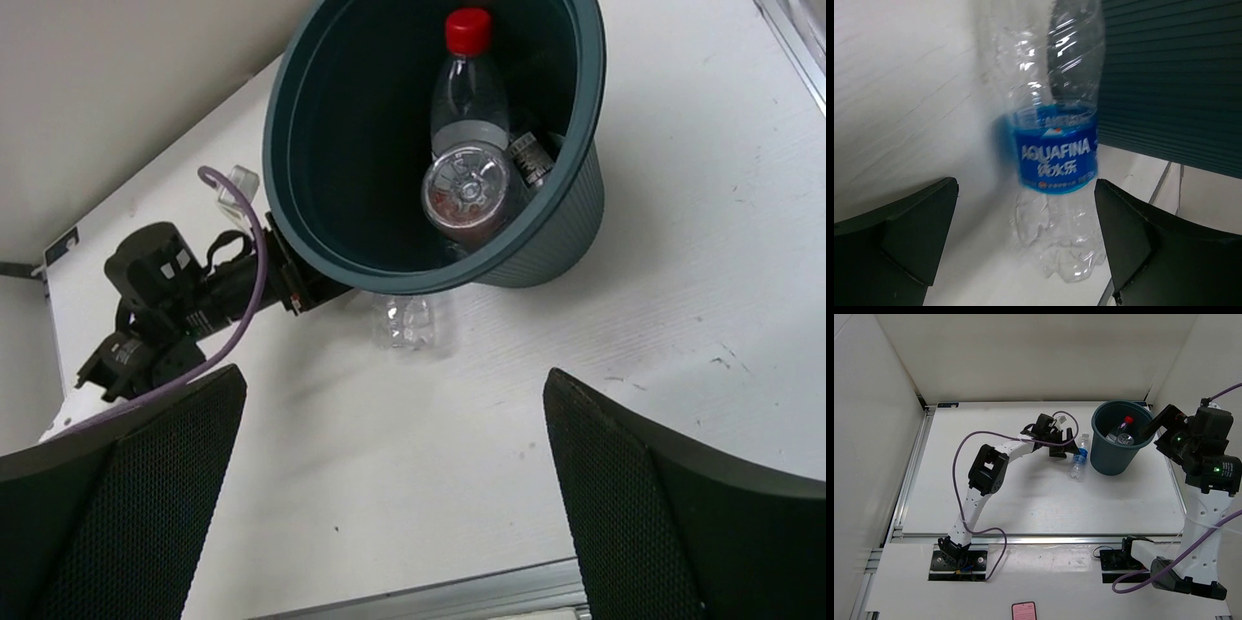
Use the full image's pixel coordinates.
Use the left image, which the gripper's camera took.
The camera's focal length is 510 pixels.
Which way should the end effector shift to line up with the red-capped bottle located at (x=467, y=78), left or right? Reply in plain English. -> right
Am I, at my fingertips, closer than 20 cm to the teal bin located at (x=568, y=233)? Answer yes or no. -> no
How far should I advance the hand so its fingertips are level with the red-capped bottle located at (x=467, y=78)? Reply in plain English. -> I'd say 28.7 cm.
